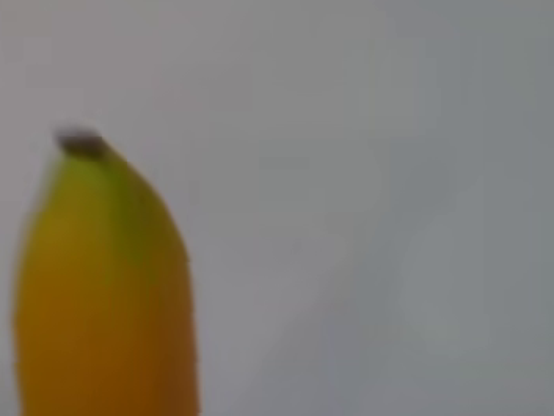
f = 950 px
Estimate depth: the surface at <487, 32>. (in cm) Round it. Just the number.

43

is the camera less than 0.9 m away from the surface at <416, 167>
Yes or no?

yes

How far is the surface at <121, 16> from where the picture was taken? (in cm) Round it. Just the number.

46

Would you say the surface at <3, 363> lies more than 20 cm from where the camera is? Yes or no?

yes

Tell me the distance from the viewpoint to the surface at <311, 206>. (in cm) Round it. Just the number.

37

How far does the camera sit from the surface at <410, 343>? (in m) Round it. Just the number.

0.32

